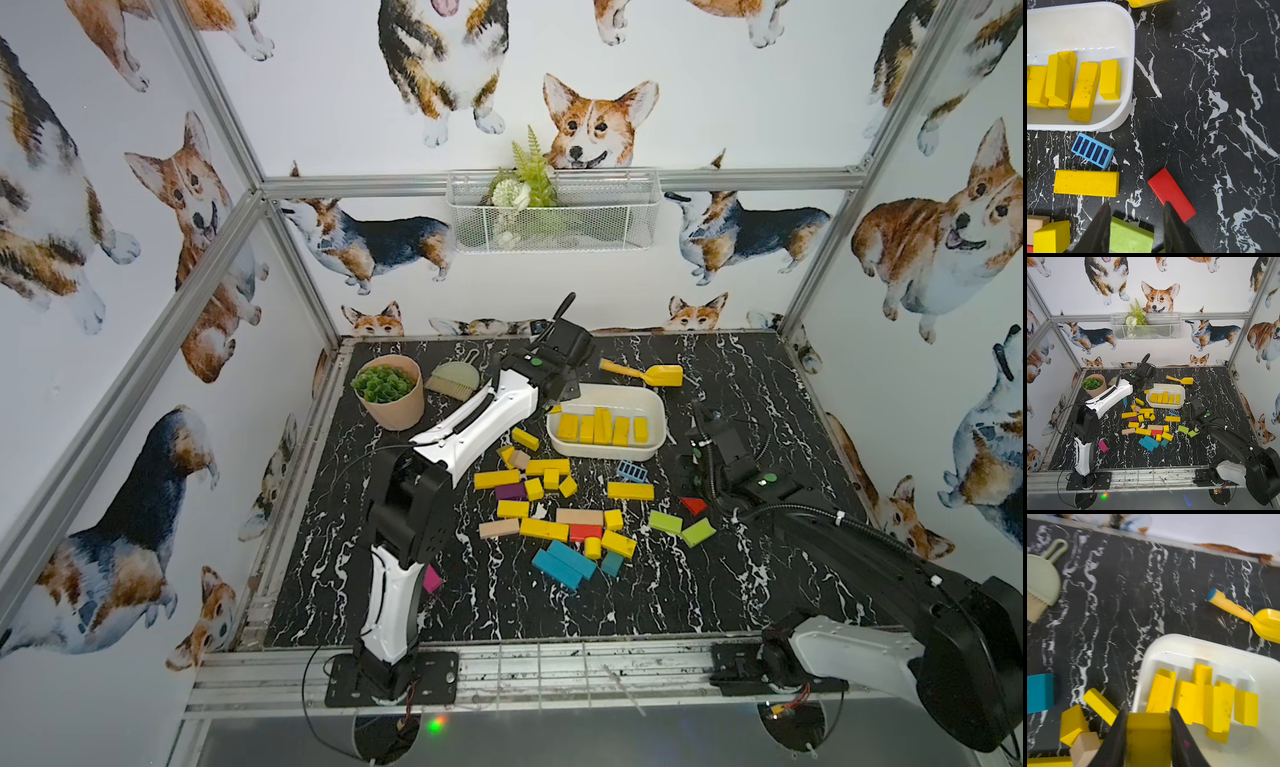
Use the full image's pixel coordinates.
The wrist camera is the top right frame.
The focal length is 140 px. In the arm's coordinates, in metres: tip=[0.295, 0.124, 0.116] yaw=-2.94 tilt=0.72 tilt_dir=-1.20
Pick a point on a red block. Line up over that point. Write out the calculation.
Red block: at (1170, 193)
Going straight down, the gripper lands at: (1149, 187)
Error right in the picture: about 0.029 m
Error up in the picture: about -0.005 m
Picture right, in the arm's axes = (cos(yaw), sin(yaw)) = (cos(-2.94), sin(-2.94)) = (-0.980, -0.200)
Picture up, in the arm's axes = (-sin(yaw), cos(yaw)) = (0.200, -0.980)
Move = error right * picture right + error up * picture up = 0.029 * (-0.980, -0.200) + (-0.005) * (0.200, -0.980) = (-0.029, -0.001) m
New position = tip + move = (0.295, 0.124) + (-0.029, -0.001) = (0.266, 0.123) m
Length of the move = sqrt((-0.029)^2 + (-0.001)^2) = 0.029 m
Lined up before moving (within 0.02 m)? 0.029 >= 0.02, so no
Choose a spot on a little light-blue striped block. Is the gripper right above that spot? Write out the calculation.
Little light-blue striped block: at (1093, 150)
Going straight down, the gripper lands at: (1149, 187)
Error right in the picture: about -0.078 m
Error up in the picture: about 0.046 m
Picture right, in the arm's axes = (cos(yaw), sin(yaw)) = (cos(-2.94), sin(-2.94)) = (-0.980, -0.200)
Picture up, in the arm's axes = (-sin(yaw), cos(yaw)) = (0.200, -0.980)
Move = error right * picture right + error up * picture up = -0.078 * (-0.980, -0.200) + 0.046 * (0.200, -0.980) = (0.086, -0.029) m
New position = tip + move = (0.295, 0.124) + (0.086, -0.029) = (0.381, 0.095) m
Length of the move = sqrt(0.086^2 + (-0.029)^2) = 0.091 m
Lined up (within 0.02 m)? 0.091 >= 0.02, so no
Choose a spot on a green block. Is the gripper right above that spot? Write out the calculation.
Green block: at (1130, 237)
Going straight down, the gripper lands at: (1149, 187)
Error right in the picture: about -0.021 m
Error up in the picture: about -0.054 m
Picture right, in the arm's axes = (cos(yaw), sin(yaw)) = (cos(-2.94), sin(-2.94)) = (-0.980, -0.200)
Picture up, in the arm's axes = (-sin(yaw), cos(yaw)) = (0.200, -0.980)
Move = error right * picture right + error up * picture up = -0.021 * (-0.980, -0.200) + (-0.054) * (0.200, -0.980) = (0.010, 0.057) m
New position = tip + move = (0.295, 0.124) + (0.010, 0.057) = (0.305, 0.181) m
Length of the move = sqrt(0.010^2 + 0.057^2) = 0.058 m
Lined up (within 0.02 m)? 0.058 >= 0.02, so no
